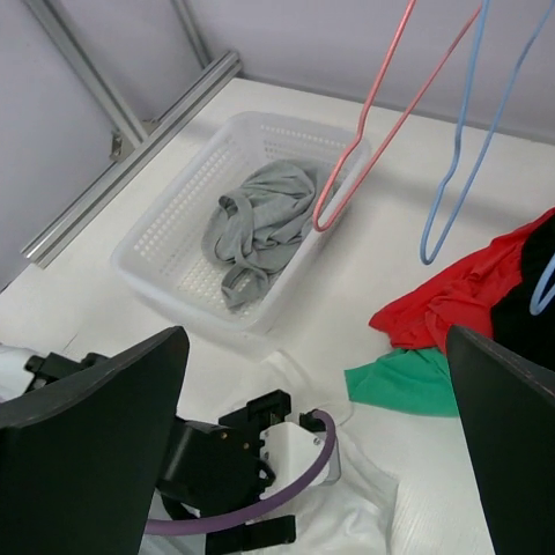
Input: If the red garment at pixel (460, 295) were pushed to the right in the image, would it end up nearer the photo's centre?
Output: no
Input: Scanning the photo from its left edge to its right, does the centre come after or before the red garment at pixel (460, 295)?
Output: before
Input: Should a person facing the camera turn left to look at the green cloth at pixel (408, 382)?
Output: yes
